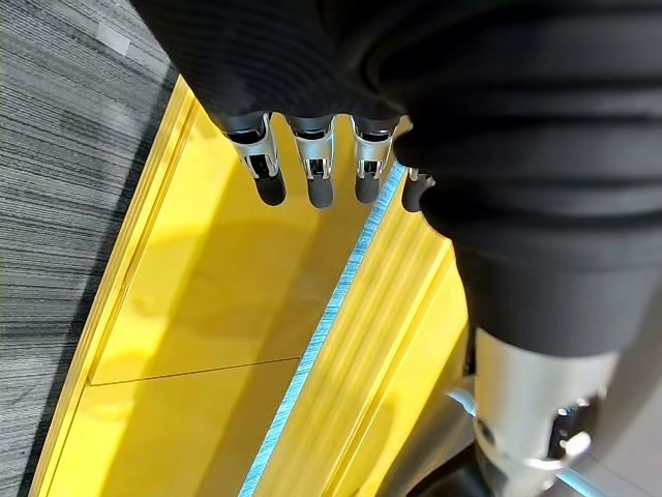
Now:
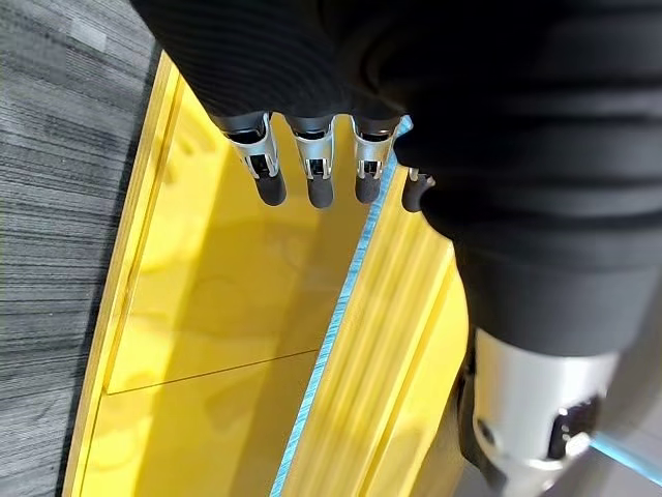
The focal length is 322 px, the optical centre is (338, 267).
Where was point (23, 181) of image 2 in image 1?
[33, 171]
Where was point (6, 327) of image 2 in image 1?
out of view
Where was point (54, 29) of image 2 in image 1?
[81, 31]
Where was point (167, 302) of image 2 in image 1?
[161, 300]
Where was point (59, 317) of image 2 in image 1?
[50, 304]
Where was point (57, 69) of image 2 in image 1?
[79, 68]
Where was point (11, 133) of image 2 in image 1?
[28, 124]
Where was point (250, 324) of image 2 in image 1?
[238, 327]
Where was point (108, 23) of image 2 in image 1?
[132, 29]
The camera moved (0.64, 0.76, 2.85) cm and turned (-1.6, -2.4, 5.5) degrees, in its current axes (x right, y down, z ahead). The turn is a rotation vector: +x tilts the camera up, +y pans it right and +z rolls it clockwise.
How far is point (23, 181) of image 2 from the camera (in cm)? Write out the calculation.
Same point in image 1: (33, 171)
Lens distortion: small
With the camera's turn undone = (33, 171) rotated by (1.6, 2.4, -5.5) degrees = (48, 193)
Parallax in x = 48 - 23 = 25 px
Pixels from centre = 48 - 338 = -290 px
Depth = (focal length * move right - pixels from centre * move ahead) / parallax = (322 * 0.64 - (-290) * 2.85) / 25 = (206.08 - (-826.5)) / 25 = 1032.58 / 25 = 41.3 cm
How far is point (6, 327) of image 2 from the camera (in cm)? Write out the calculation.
Same point in image 1: out of view, so can't triangulate
Depth: about 43.9 cm
